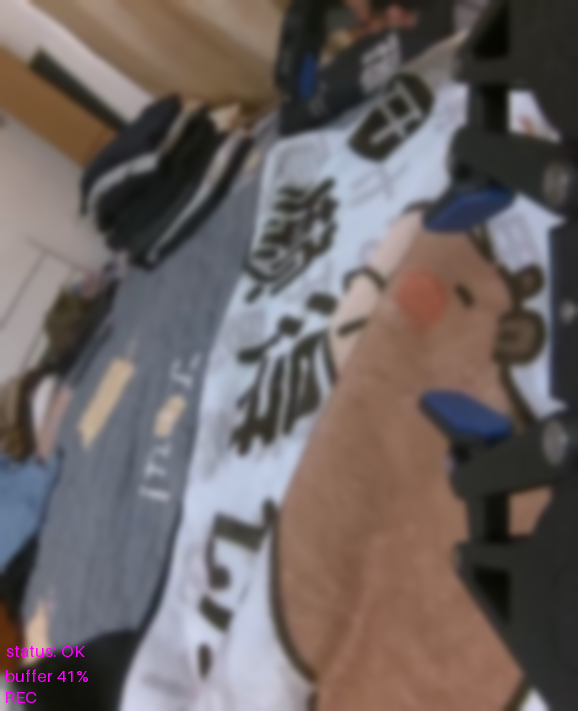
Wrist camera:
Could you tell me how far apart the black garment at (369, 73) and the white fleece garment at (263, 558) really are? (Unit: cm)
I'd say 64.0cm.
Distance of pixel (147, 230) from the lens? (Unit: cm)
94.2cm from the camera.
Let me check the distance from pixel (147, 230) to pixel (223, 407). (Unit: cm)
About 67.9cm apart.
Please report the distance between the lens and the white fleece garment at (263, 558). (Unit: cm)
The camera is 22.2cm from the white fleece garment at (263, 558).
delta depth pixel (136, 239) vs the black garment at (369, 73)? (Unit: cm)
Close to 41.5cm.
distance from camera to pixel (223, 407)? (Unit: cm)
Depth: 40.9cm.
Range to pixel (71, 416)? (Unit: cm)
The depth is 100.4cm.
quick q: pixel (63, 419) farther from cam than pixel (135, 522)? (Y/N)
Y
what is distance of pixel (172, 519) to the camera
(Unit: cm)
That's 40.7cm.
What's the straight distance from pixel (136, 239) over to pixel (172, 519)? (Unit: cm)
Around 74.9cm, point to point.
